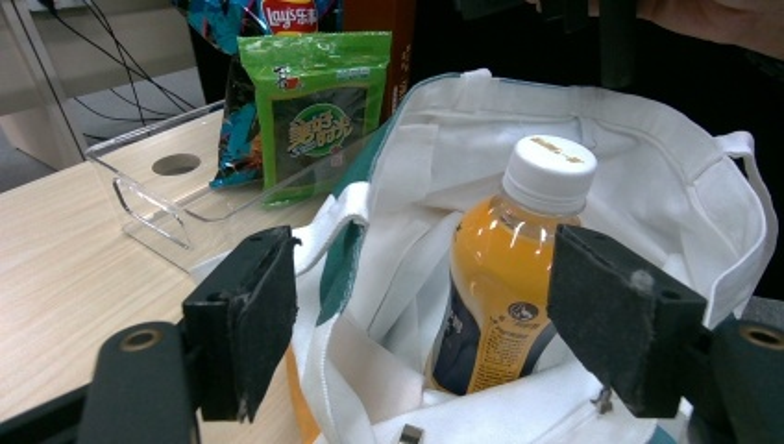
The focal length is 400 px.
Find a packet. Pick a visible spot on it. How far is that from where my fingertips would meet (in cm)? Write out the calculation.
Where the fingertips would meet: at (426, 248), depth: about 11.4 cm
Packet: at (317, 73), depth: about 30.0 cm
Ahead = object depth - fingertip depth = 30.0 - 11.4 = 18.6 cm
Right of the fingertips: about -6.6 cm
Down from the fingertips: about -11.9 cm
Straight-line distance = sqrt(ahead^2 + right^2 + down^2) = sqrt(18.6^2 + (-6.6)^2 + (-11.9)^2) = 23.0 cm
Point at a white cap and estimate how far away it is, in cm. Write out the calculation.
Position in the image: (548, 176)
Edge pixels: (508, 161), (589, 188)
Size in the image = sqrt((589 - 508)^2 + (188 - 161)^2) = 85 px
Physical size: about 2.9 cm
Depth = focal length * physical size / size in the image = 400 * 2.9 / 85 = 13.6 cm
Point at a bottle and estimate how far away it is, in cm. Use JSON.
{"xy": [496, 333], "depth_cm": 17.1}
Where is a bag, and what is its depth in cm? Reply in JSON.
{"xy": [675, 202], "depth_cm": 27.1}
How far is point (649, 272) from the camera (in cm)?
7.4
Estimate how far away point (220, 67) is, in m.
1.361
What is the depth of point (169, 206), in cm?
26.1
